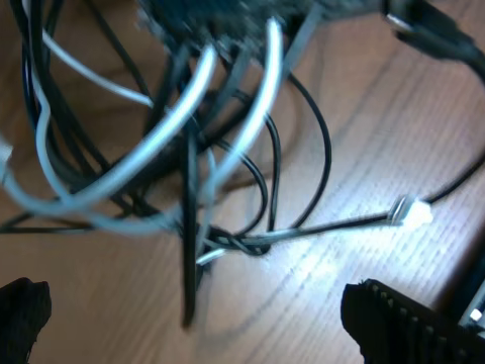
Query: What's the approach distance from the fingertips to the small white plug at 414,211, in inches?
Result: 6.5 in
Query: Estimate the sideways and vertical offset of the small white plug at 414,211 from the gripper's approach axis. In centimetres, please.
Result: right by 18.3 cm; down by 7.1 cm
